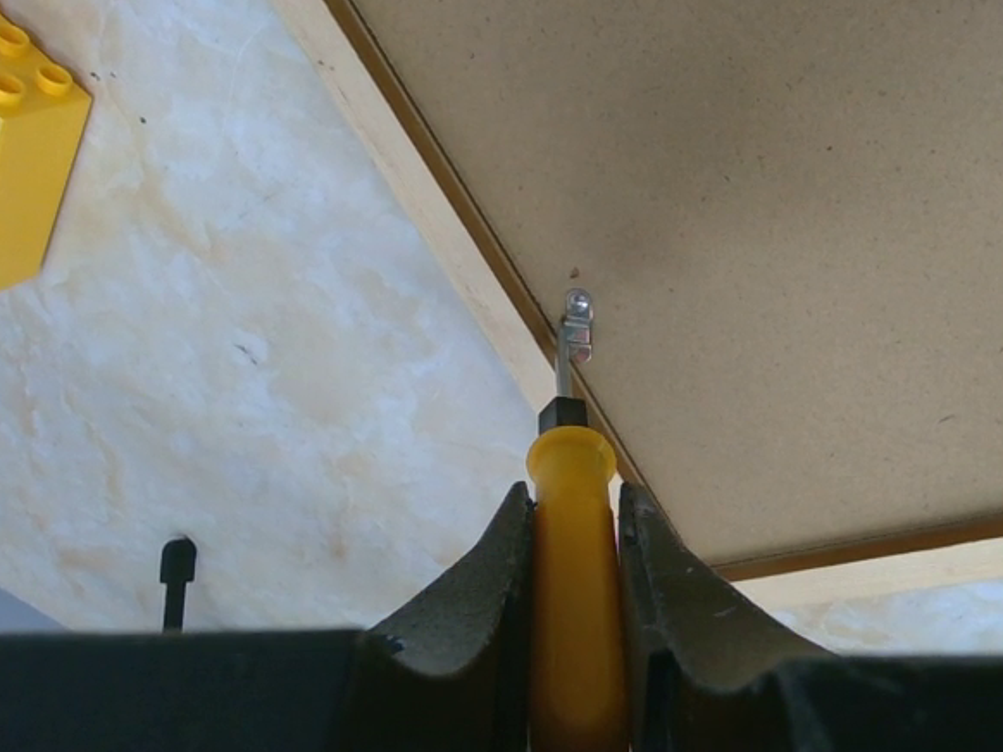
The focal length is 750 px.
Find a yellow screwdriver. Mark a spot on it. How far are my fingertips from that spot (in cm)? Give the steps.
Where the fingertips would meet: at (586, 504), depth ≈ 14.9 cm
Yellow screwdriver: at (578, 632), depth ≈ 10.4 cm
Forward = object depth - fingertip depth = 10.4 - 14.9 = -4.5 cm
Right of the fingertips ≈ -0.1 cm
Down from the fingertips ≈ 1.2 cm
Distance = sqrt(forward^2 + right^2 + down^2) = sqrt((-4.5)^2 + (-0.1)^2 + 1.2^2) = 4.7 cm
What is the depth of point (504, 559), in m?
0.107
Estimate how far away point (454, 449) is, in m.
0.276
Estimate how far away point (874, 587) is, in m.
0.223
